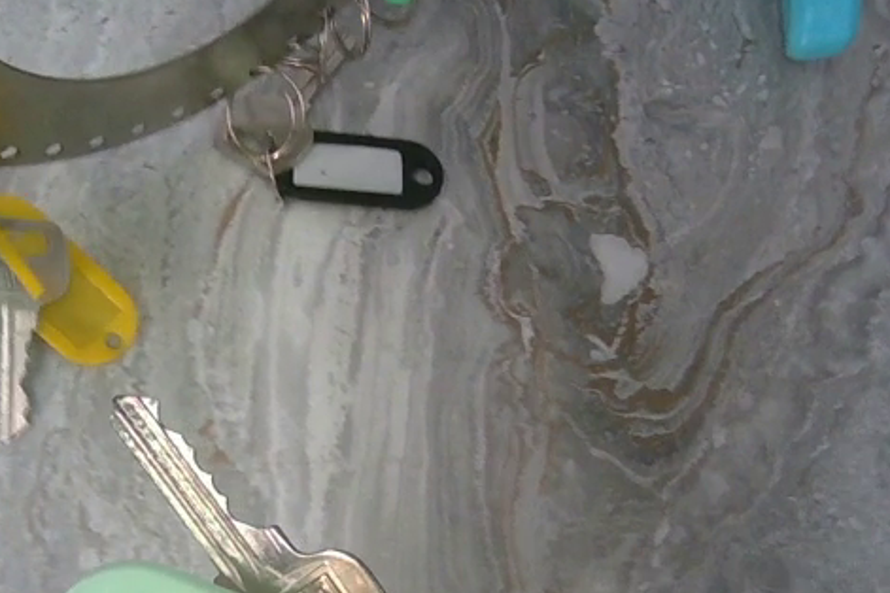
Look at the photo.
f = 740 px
**Question:** The yellow tag at column 89, row 323 stays put; if you carried the black-and-white tag at column 354, row 170 there, would you move it right or left across the image? Return JSON.
**Answer:** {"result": "left"}

**Question:** i need to know: does the metal key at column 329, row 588 go farther from the camera or closer to the camera when it's moved to the black-and-white tag at column 354, row 170? Return JSON.
**Answer:** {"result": "farther"}

**Question:** Keeping the metal key where it is, which way must the yellow tag at column 89, row 323 be moved to reach it, right or left? Return JSON.
**Answer:** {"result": "right"}

